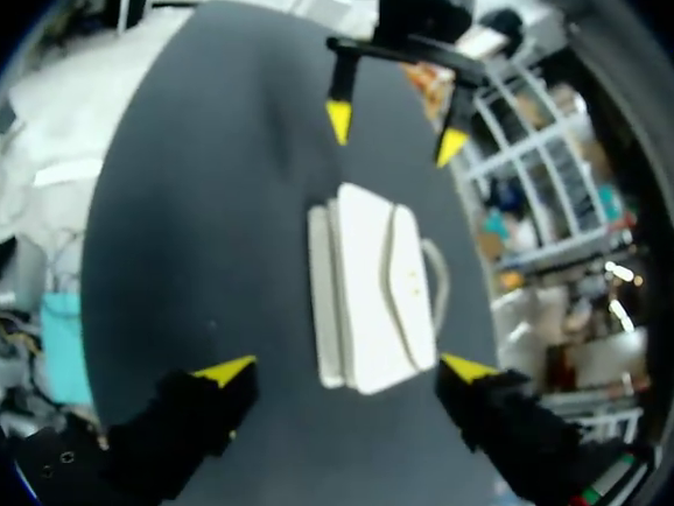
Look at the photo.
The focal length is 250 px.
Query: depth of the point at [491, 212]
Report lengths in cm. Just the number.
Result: 224.1
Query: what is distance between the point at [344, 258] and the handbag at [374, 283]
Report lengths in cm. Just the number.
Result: 4.0
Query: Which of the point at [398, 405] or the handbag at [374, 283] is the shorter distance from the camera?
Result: handbag at [374, 283]
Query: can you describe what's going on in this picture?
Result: a white handbag lies on a dark grey table between black grippers with yellow tips, with a cluttered room and shelving in the background.
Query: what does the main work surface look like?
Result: it's a smooth, dark grey tabletop with a curved look from the wide lens.
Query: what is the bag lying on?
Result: the dark table
